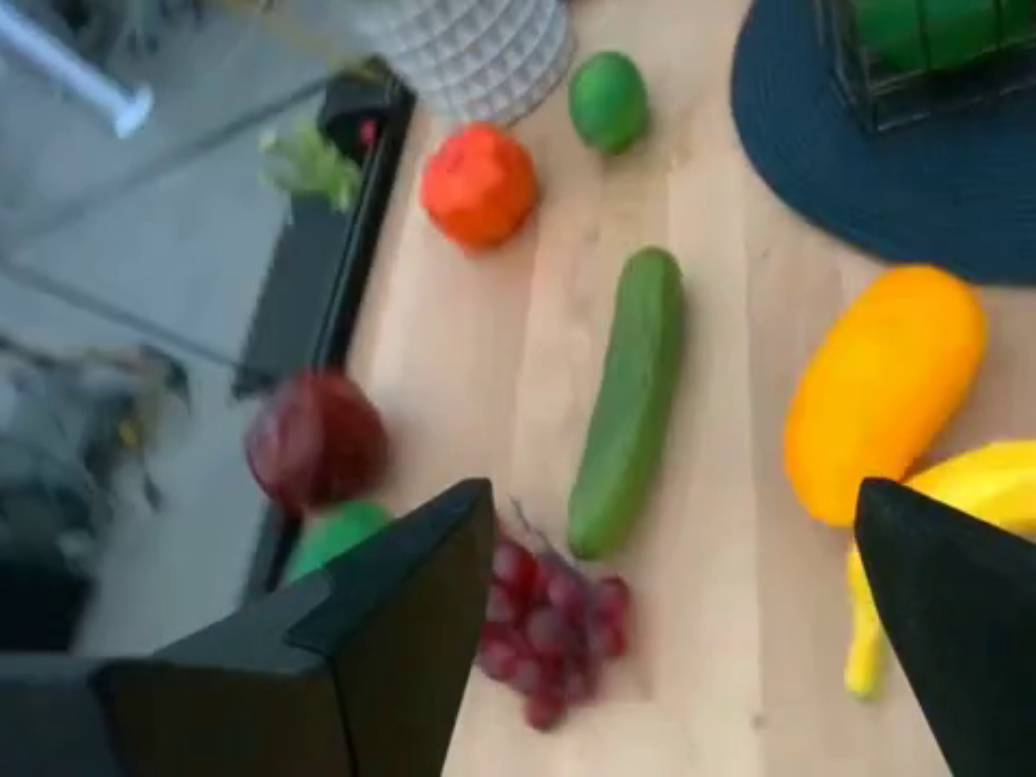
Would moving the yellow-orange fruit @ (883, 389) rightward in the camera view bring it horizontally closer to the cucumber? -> No.
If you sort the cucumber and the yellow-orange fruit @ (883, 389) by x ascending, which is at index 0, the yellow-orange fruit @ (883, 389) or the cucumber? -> The cucumber.
